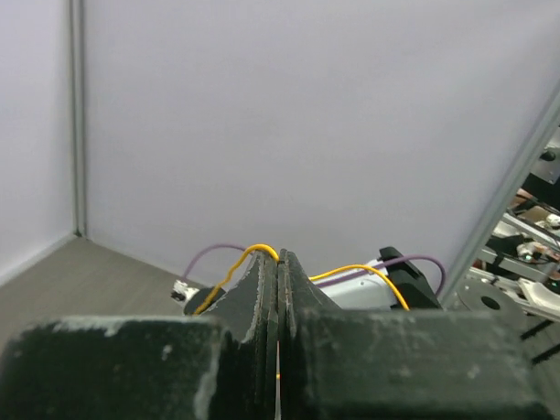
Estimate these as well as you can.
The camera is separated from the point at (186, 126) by 86.5 centimetres.
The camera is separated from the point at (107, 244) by 104.4 centimetres.
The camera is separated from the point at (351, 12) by 68.3 centimetres.
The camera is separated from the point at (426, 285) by 55.3 centimetres.
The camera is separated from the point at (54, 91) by 83.6 centimetres.
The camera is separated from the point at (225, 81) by 79.7 centimetres.
